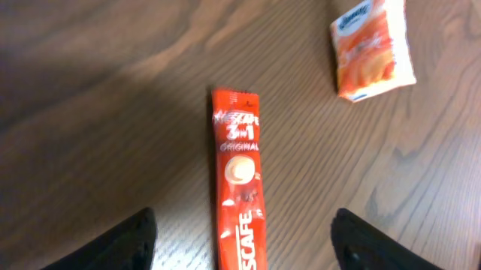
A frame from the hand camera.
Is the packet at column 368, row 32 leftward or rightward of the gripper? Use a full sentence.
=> Measured against the claw, the packet at column 368, row 32 lies right.
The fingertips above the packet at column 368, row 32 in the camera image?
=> No.
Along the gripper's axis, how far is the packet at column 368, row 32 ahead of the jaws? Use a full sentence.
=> The axial distance from the jaws to the packet at column 368, row 32 is 0.135 m.
